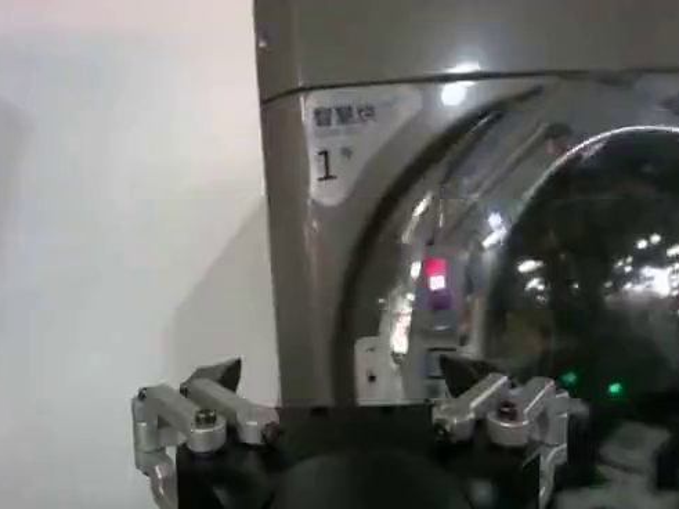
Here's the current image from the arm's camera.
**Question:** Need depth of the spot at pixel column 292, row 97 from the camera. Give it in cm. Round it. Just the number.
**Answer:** 62

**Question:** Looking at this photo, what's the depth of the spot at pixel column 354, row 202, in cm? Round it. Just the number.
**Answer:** 59

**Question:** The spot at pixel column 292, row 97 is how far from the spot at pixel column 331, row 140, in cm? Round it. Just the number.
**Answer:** 9

